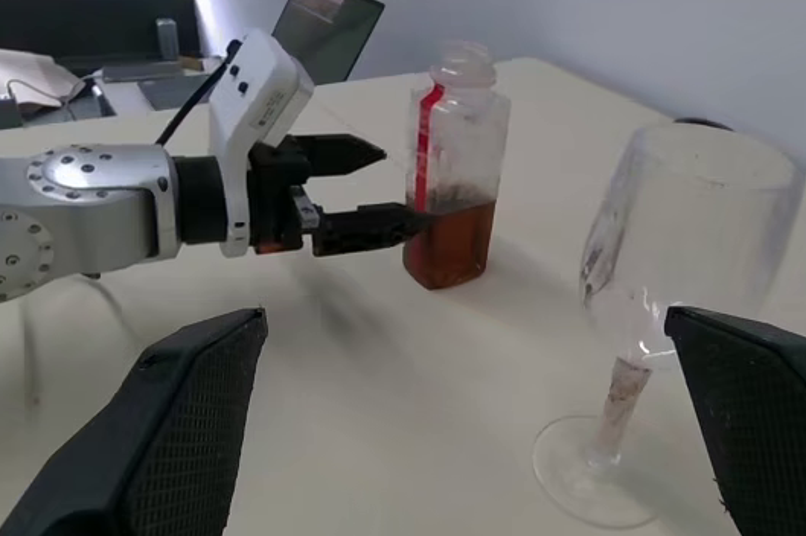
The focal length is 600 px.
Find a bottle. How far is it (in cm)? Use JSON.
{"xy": [460, 118], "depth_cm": 34.1}
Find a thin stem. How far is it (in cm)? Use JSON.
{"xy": [630, 378], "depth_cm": 25.4}
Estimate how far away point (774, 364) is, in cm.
7.4
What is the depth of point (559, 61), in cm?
79.1
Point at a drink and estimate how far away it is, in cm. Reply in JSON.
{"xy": [447, 256], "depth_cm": 39.9}
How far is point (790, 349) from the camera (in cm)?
7.5
